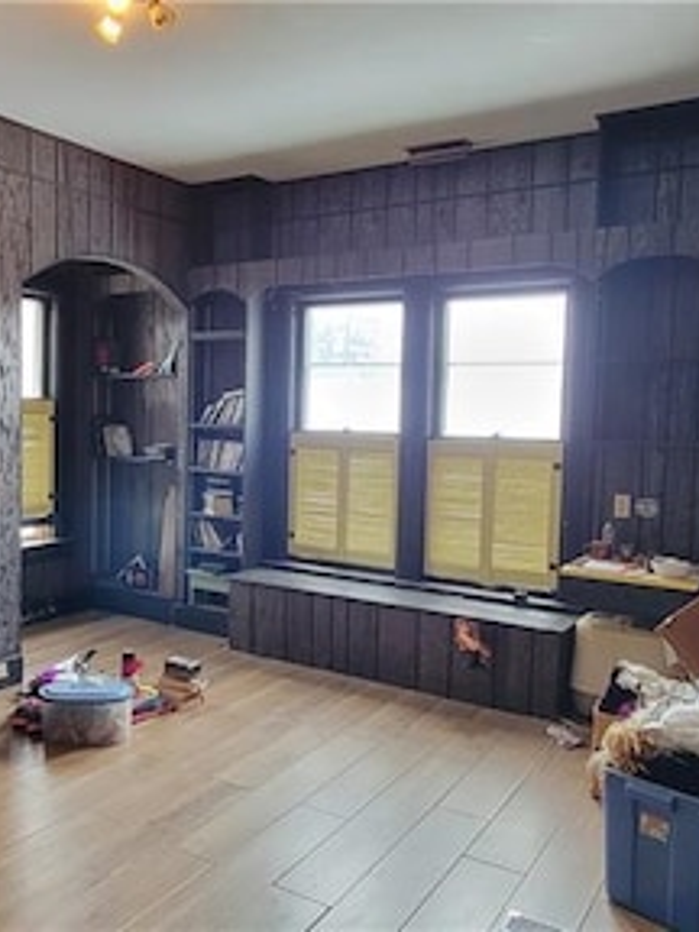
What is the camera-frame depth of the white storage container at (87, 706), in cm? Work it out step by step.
Edge pixels: (40, 710), (133, 710)
Real span parallel to the image plane ~ 36.5 cm
Span in the image = 133 - 40 = 93 px
Focal length ~ 900 px
Depth = focal length * real span / span in the image = 900 * 36.5 / 93 = 353.2 cm
